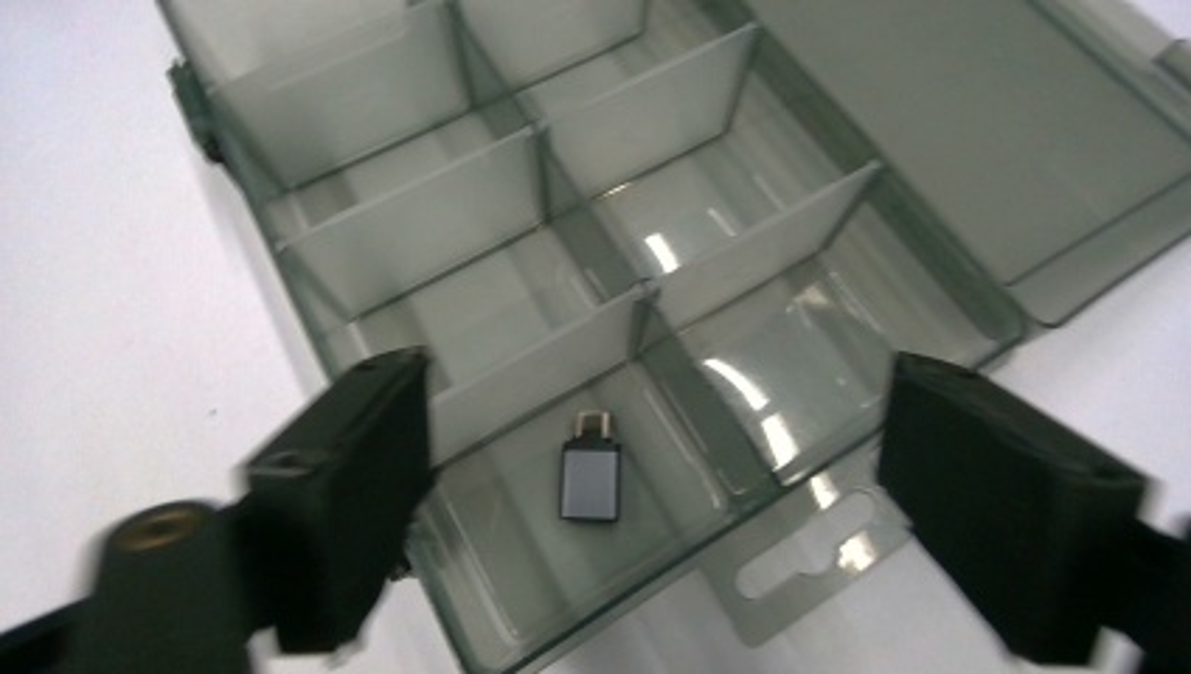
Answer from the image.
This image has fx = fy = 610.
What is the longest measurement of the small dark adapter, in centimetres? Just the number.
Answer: 3
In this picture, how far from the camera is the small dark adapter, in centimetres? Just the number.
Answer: 15
